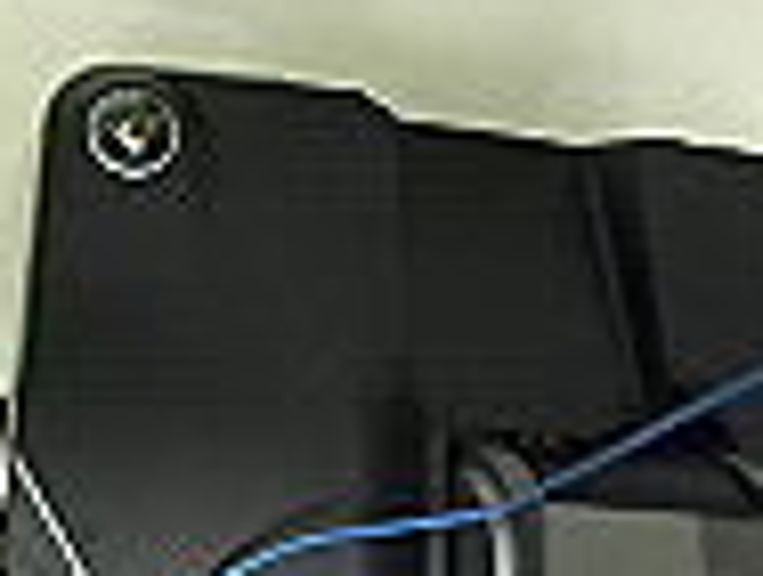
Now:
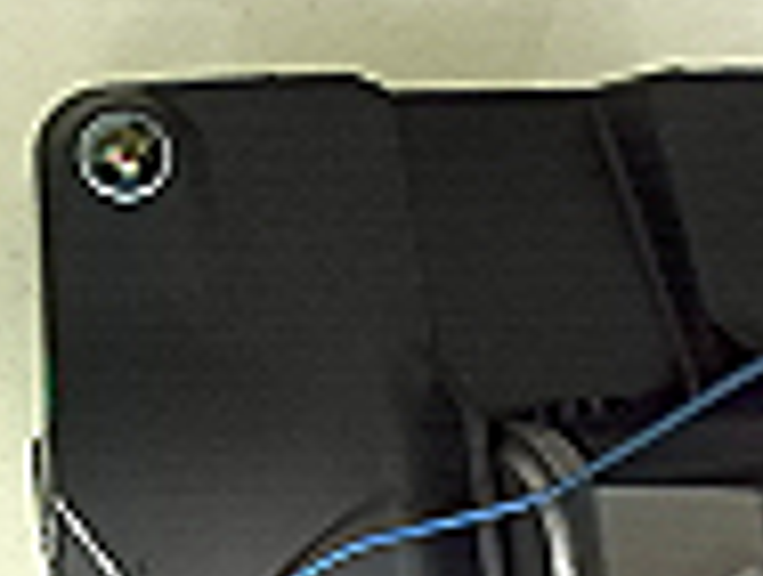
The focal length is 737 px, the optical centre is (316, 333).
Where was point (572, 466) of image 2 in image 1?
[525, 485]
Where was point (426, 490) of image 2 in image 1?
[380, 495]
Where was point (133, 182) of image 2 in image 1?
[140, 159]
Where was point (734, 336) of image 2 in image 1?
[689, 394]
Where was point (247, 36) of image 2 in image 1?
[262, 50]
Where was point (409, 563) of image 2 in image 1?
[356, 564]
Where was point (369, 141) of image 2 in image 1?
[370, 158]
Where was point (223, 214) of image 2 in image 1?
[221, 206]
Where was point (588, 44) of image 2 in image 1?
[583, 109]
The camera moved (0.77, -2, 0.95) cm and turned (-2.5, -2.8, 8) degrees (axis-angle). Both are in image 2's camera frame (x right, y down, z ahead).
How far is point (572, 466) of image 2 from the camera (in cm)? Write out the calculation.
Match in image 1: (525, 485)
Lens distortion: small
Corrected for the turn = (525, 485) rotated by (2.5, 2.8, -8) degrees = (580, 421)
Shift in y = 421 − 466 = -45 px
Pixels from centre = 421 − 333 = 88 px
Depth = (focal length × move down − pixels from centre × move ahead) ÷ shift = (737 × (-2) − 88 × 0.95) ÷ (-45) = (-1474 − 83.6) ÷ (-45) = -1557.6 ÷ (-45) = 34.6 cm
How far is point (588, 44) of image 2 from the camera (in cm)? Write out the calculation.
Match in image 1: (583, 109)
Lens distortion: small
Corrected for the turn = (583, 109) rotated by (2.5, 2.8, -8) degrees = (591, 30)
Shift in y = 30 − 44 = -14 px
Pixels from centre = 30 − 333 = -303 px
Depth = (focal length × move down − pixels from centre × move ahead) ÷ shift = (737 × (-2) − (-303) × 0.95) ÷ (-14) = (-1474 − (-287.85)) ÷ (-14) = -1186.15 ÷ (-14) = 84.7 cm
